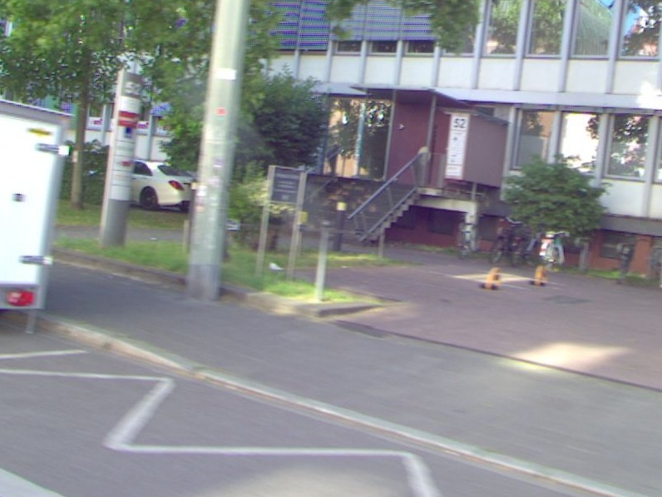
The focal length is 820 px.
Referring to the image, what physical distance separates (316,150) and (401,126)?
4.22 m

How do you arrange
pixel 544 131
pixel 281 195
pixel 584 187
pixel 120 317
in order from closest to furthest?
pixel 120 317, pixel 281 195, pixel 584 187, pixel 544 131

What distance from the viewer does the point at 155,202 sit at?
25.7 meters

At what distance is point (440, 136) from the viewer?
86.0 ft

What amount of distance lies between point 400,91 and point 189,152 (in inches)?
267

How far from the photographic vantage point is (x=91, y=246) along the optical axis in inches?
544

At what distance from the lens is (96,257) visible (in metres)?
12.8

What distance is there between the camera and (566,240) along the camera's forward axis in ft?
70.6

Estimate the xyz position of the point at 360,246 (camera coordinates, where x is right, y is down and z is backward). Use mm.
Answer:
(813, -80, -21561)

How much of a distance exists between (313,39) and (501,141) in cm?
832

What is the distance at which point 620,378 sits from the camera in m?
8.00

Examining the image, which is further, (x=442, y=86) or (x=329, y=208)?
(x=442, y=86)

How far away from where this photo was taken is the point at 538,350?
904 centimetres

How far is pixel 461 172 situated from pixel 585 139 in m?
8.41

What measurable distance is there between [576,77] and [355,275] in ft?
40.5

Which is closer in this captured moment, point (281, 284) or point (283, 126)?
point (281, 284)

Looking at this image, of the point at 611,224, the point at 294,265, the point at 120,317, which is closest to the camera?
the point at 120,317

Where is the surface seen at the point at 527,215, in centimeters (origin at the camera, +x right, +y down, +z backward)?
(523, -84, -2135)

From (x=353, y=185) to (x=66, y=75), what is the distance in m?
8.46

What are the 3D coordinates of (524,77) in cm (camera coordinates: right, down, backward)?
(591, -501, -2445)

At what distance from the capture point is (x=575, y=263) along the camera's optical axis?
77.4 ft

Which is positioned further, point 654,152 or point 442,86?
point 442,86

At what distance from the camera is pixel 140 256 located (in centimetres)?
1283
